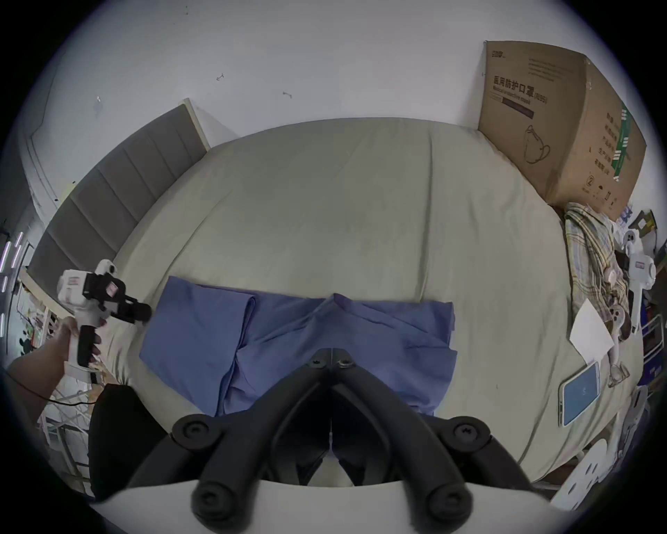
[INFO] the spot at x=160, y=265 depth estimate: 0.349m
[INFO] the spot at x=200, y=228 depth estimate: 0.396m
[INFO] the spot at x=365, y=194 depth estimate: 0.367m
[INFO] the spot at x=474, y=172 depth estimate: 0.389m
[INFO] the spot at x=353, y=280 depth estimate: 0.263m
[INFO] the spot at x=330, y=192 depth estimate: 0.387m
